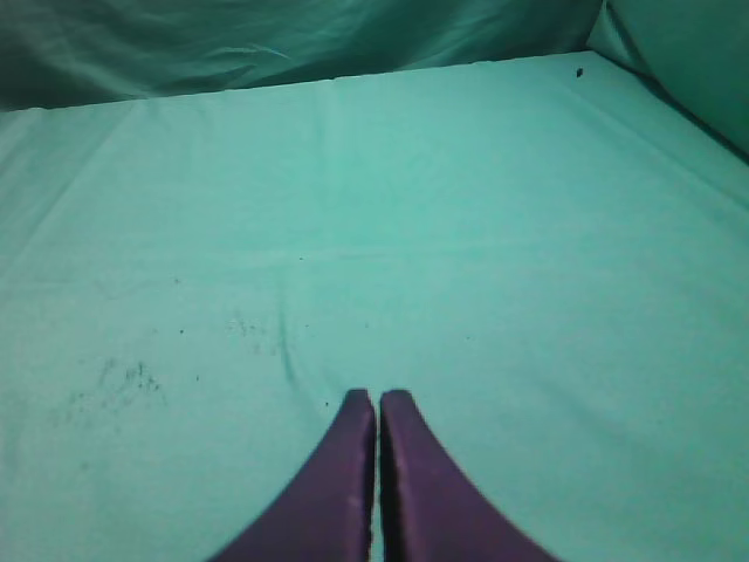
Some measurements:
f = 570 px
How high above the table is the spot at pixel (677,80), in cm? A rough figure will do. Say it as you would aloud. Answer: two centimetres
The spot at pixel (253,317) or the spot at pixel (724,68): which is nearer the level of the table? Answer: the spot at pixel (253,317)
